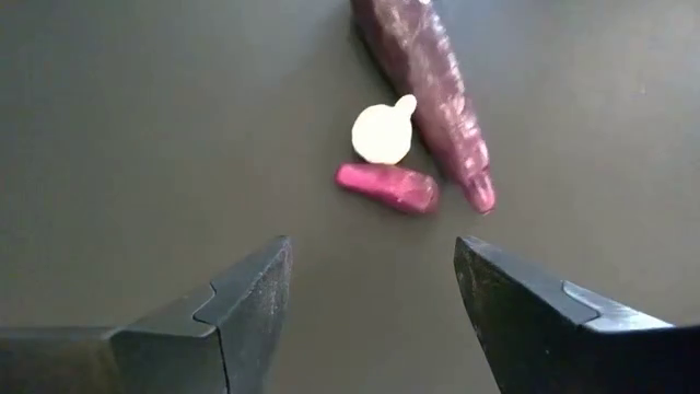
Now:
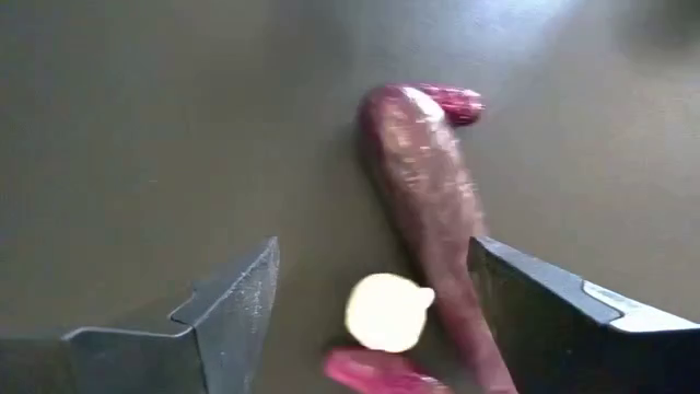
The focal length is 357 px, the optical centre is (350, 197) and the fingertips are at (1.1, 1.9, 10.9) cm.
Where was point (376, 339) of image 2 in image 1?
[376, 149]
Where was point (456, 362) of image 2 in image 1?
[442, 178]
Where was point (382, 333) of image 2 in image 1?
[380, 144]
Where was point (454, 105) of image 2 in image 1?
out of view
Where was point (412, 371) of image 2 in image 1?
[405, 171]
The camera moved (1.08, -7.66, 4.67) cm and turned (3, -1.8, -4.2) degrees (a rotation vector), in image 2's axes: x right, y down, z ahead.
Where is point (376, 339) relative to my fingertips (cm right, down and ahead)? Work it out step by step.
Same point in image 1: (376, 149)
Lens distortion: small
Corrected for the turn = (376, 149) rotated by (-3, 1.8, 4.2) degrees = (390, 170)
Shift in y = 170 − 339 = -169 px
Pixels from centre = 170 − 197 = -27 px
Depth = (focal length × move down − pixels from centre × move ahead) / shift = (357 × (-7.66) − (-27) × 4.67) / (-169) = (-2734.62 − (-126.09)) / (-169) = -2608.53 / (-169) = 15.4 cm
Right of the camera = (x − centre x) × depth / focal length = (376 − 350) × 15.4 / 357 = 1.1 cm
Down from the camera = (y − centre y) × depth / focal length = (339 − 197) × 15.4 / 357 = 6.1 cm
Offset = (right, down, depth) − fingertips = (1.1, 6.1, 15.4) − (1.1, 1.9, 10.9) = (0.0, 4.2, 4.5) cm
Is that point where the fingertips would close? no
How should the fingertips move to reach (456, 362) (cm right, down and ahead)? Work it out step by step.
Same point in image 1: (442, 178)
Lens distortion: small
Corrected for the turn = (442, 178) rotated by (-3, 1.8, 4.2) degrees = (454, 204)
Shift in y = 204 − 362 = -158 px
Pixels from centre = 204 − 197 = 7 px
Depth = (focal length × move down − pixels from centre × move ahead) / shift = (357 × (-7.66) − 7 × 4.67) / (-158) = (-2734.62 − 32.69) / (-158) = -2767.31 / (-158) = 17.5 cm
Right of the camera ≈ 5.3 cm
Down from the camera ≈ 8.2 cm
Offset = (right, down, depth) − fingertips = (5.3, 8.2, 17.5) − (1.1, 1.9, 10.9) = (4.2, 6.3, 6.6) cm
Is that point where the fingertips would close? no
